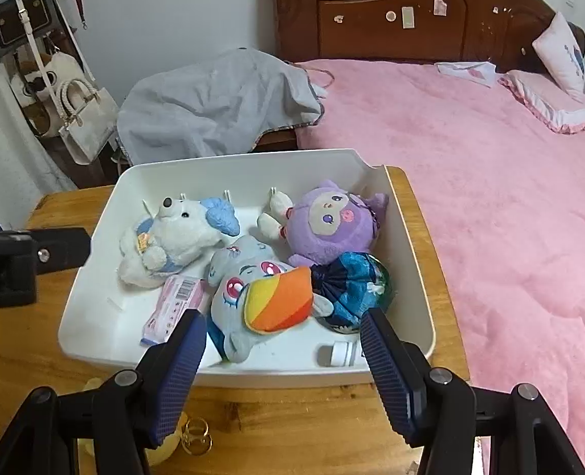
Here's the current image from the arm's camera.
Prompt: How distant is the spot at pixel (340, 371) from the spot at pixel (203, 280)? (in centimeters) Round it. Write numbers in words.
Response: Eighteen centimetres

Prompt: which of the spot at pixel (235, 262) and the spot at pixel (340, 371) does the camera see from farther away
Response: The spot at pixel (235, 262)

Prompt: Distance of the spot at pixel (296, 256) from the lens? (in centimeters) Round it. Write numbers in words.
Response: Thirty-one centimetres

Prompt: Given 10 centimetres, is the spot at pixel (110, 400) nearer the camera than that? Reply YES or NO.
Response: YES

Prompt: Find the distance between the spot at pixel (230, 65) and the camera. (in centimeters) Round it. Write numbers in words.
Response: Seventy-six centimetres

